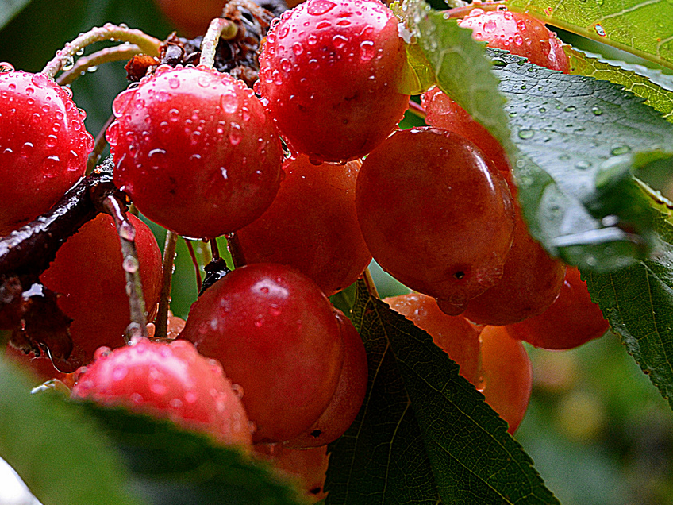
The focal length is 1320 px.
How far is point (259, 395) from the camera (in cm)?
16.9
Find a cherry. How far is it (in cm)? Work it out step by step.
Position in the image: (435, 215)
Edges: (391, 137), (479, 294)
Span in the image = sqrt((479 - 391)^2 + (294 - 137)^2) = 180 px
Actual span: about 2.4 cm
Depth = focal length * actual span / span in the image = 1320 * 2.4 / 180 = 17.6 cm
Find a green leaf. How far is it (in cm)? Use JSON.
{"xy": [148, 490], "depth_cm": 13.9}
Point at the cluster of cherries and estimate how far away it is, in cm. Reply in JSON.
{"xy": [275, 215], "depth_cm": 18.8}
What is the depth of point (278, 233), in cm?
18.8
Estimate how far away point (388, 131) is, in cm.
18.1
